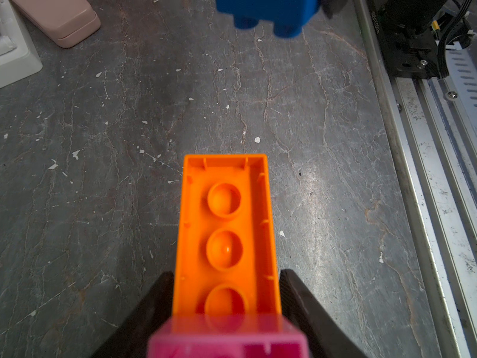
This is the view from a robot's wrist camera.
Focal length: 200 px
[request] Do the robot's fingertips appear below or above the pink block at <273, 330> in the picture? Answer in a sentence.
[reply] The robot's fingertips appear above the pink block at <273, 330> in the picture.
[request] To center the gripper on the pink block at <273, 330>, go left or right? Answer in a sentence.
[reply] From the hand's current position, the pink block at <273, 330> is to the right.
